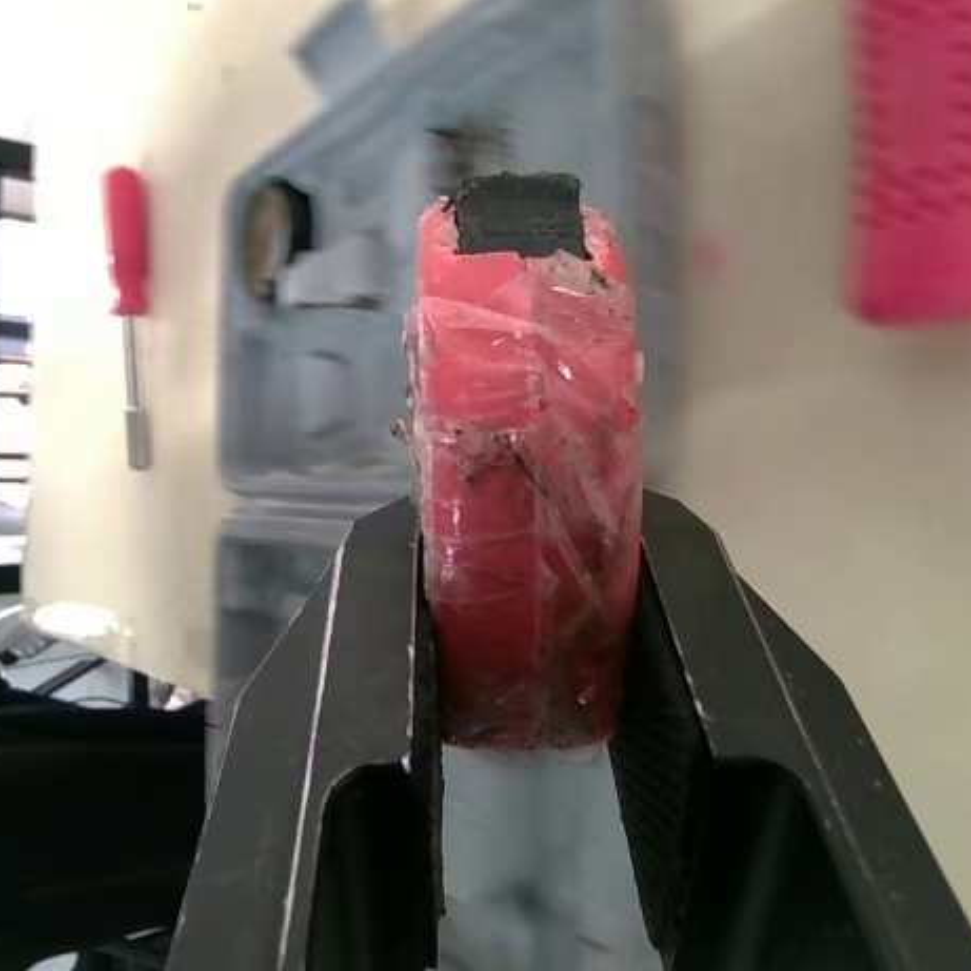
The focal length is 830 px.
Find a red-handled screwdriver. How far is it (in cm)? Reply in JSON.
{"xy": [125, 192], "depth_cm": 44.7}
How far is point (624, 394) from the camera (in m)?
0.07
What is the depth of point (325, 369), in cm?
25.2
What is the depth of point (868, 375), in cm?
13.0
